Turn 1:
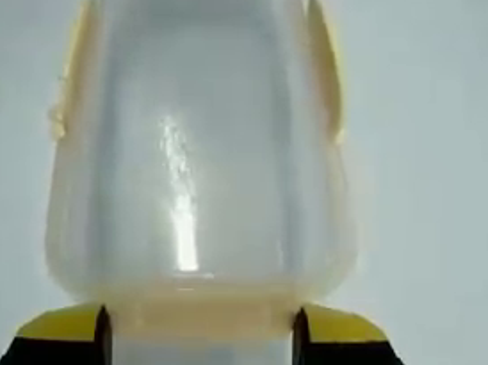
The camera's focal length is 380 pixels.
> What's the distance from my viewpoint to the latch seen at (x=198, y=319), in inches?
about 4.6 inches
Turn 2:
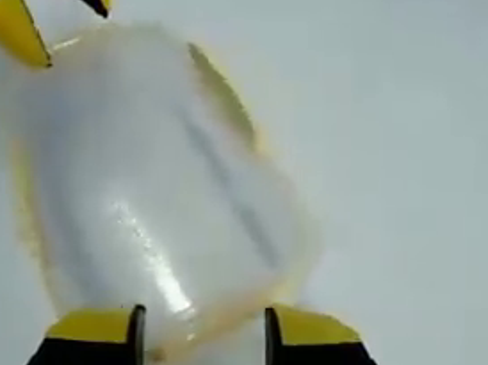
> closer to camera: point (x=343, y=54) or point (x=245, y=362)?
point (x=245, y=362)
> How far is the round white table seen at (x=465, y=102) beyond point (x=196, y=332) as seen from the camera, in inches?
about 3.8 inches
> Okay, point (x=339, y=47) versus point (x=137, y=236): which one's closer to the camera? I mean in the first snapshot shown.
point (x=137, y=236)
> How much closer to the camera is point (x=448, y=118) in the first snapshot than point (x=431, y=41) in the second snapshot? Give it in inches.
3.2 inches
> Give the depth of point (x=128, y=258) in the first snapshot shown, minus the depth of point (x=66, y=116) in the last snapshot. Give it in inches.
-3.4 inches
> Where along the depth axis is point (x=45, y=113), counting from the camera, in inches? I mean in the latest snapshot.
about 10.1 inches
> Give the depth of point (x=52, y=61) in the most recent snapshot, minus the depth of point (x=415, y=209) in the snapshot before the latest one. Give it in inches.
2.5 inches
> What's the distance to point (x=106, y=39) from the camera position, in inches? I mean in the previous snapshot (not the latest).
about 8.5 inches
